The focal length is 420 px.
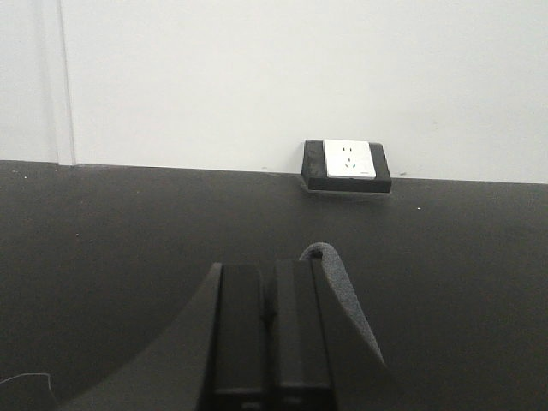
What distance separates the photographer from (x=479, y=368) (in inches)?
14.15

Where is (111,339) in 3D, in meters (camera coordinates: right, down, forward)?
(-0.130, 0.130, 0.361)

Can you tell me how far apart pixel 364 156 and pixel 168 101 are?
1.209 feet

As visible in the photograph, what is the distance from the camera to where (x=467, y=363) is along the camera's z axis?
364 mm

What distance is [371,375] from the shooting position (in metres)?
0.074

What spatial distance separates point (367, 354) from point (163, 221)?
53.0 cm

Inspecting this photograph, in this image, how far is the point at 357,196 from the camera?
0.724m

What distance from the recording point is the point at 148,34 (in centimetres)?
71.6

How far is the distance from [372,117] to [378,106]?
0.074ft

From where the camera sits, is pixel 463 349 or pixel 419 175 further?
pixel 419 175

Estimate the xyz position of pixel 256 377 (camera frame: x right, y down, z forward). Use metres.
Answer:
(-0.002, 0.036, 0.079)

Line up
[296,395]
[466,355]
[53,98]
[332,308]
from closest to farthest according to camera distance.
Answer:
[296,395]
[332,308]
[466,355]
[53,98]

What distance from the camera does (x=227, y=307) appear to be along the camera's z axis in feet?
0.321

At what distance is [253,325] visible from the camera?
93mm

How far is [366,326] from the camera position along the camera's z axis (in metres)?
0.391

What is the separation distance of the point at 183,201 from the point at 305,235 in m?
0.203

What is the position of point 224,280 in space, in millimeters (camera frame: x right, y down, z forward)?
(-10, 24, 107)

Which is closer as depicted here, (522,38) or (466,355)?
(466,355)

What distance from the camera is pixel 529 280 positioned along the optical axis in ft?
1.664

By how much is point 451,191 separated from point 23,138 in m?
0.788

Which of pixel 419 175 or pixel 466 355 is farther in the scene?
pixel 419 175

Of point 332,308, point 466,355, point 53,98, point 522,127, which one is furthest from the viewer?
point 522,127

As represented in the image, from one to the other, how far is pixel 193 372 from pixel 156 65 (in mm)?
728
